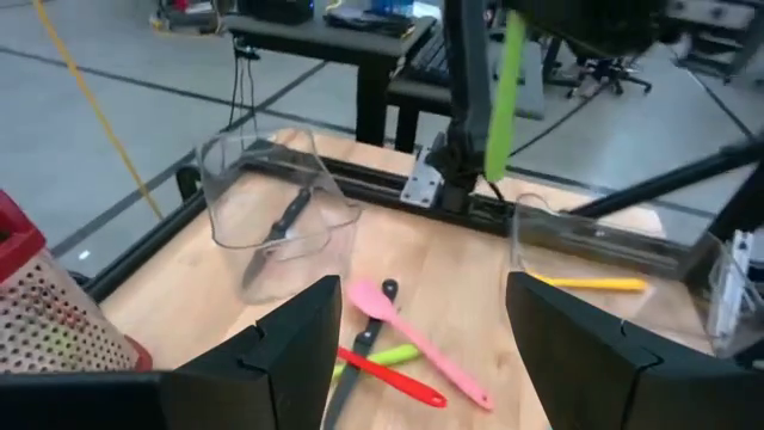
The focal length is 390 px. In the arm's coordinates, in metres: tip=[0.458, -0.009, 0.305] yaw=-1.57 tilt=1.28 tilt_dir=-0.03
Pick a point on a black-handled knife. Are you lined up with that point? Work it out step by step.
Black-handled knife: pixel (367, 336)
Where the gripper would land if lowered vertically: below the image
Offset right in the image ≈ 0.000 m
Offset up in the image ≈ 0.191 m
Image right, in the arm's axes = (cos(yaw), sin(yaw)) = (cos(-1.57), sin(-1.57)) = (0.001, -1.000)
Image up, in the arm's axes = (-sin(yaw), cos(yaw)) = (1.000, 0.001)
Move = offset right × image right + offset up × image up = 0.000 × (0.001, -1.000) + 0.191 × (1.000, 0.001) = (0.191, 0.000) m
New position = tip + move = (0.458, -0.009) + (0.191, 0.000) = (0.649, -0.009) m
Length of the move = √(0.191² + 0.000²) = 0.191 m
Lined up (within 0.02 m)? 0.191 ≥ 0.02, so no
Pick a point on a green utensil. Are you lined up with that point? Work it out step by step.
Green utensil: pixel (404, 352)
Where the gripper would land if lowered vertically: below the image
Offset right in the image ≈ 0.042 m
Offset up in the image ≈ 0.176 m
Image right, in the arm's axes = (cos(yaw), sin(yaw)) = (cos(-1.57), sin(-1.57)) = (0.001, -1.000)
Image up, in the arm's axes = (-sin(yaw), cos(yaw)) = (1.000, 0.001)
Move = offset right × image right + offset up × image up = 0.042 × (0.001, -1.000) + 0.176 × (1.000, 0.001) = (0.176, -0.042) m
New position = tip + move = (0.458, -0.009) + (0.176, -0.042) = (0.634, -0.051) m
Length of the move = √(0.176² + (-0.042)²) = 0.181 m
Lined up (within 0.02 m)? 0.181 ≥ 0.02, so no
